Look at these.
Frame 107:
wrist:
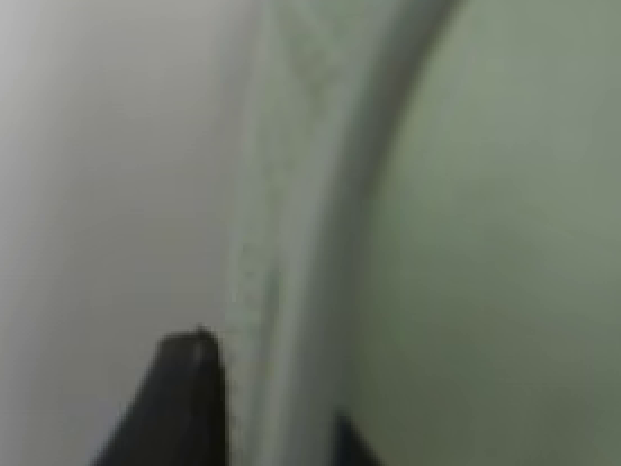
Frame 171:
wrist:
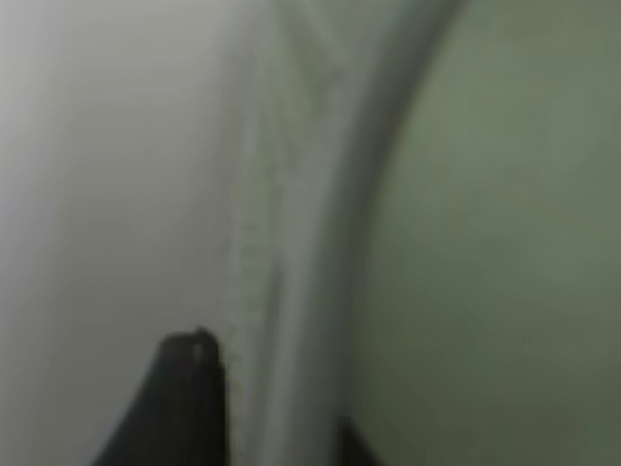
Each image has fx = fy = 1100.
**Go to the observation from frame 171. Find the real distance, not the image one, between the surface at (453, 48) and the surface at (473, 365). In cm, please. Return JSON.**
{"value_cm": 5.6}

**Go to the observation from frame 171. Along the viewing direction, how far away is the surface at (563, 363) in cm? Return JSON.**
{"value_cm": 20.4}

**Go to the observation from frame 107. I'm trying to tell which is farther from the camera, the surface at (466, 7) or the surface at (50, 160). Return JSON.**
{"value": "surface at (50, 160)"}

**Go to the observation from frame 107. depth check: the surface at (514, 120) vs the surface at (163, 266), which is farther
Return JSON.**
{"value": "surface at (163, 266)"}

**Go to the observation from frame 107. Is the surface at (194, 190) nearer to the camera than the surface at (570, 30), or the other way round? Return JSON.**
{"value": "surface at (570, 30)"}

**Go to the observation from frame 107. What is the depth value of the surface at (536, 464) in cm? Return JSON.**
{"value_cm": 20.2}

